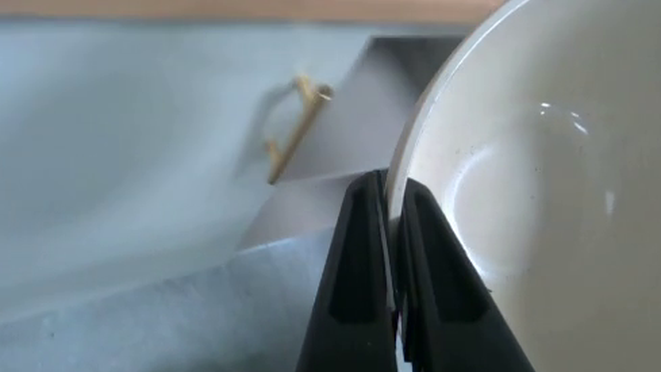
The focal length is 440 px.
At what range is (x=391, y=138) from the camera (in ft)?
2.250

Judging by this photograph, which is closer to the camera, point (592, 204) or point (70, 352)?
point (592, 204)

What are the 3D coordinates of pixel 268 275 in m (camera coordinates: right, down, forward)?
(-0.132, 0.190, 0.944)

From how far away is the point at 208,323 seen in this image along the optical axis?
0.869m

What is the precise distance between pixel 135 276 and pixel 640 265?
2.129ft

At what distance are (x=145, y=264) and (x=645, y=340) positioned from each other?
59.0cm

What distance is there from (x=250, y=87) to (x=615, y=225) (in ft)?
0.724

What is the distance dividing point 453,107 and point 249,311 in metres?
0.845

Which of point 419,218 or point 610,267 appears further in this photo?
point 610,267

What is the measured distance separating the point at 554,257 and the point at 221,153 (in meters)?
0.281

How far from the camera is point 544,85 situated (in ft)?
0.476

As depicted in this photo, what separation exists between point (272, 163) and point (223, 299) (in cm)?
54.3

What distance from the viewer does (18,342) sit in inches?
29.45

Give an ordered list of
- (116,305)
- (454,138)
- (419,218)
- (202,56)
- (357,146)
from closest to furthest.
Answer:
(419,218) < (454,138) < (202,56) < (357,146) < (116,305)

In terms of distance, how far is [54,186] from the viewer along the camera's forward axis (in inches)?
12.50

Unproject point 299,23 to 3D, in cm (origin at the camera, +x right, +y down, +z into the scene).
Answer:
(-1.6, -8.7, 24.3)

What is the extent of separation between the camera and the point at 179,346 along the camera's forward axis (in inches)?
32.90

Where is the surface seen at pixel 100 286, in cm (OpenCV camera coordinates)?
(-32.5, 14.2, 63.5)

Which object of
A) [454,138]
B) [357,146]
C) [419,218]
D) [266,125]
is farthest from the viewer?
[357,146]

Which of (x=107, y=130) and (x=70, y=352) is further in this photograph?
(x=70, y=352)

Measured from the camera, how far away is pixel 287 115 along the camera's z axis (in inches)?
13.91

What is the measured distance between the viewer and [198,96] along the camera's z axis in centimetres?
27.8

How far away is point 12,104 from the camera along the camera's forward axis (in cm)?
22.3
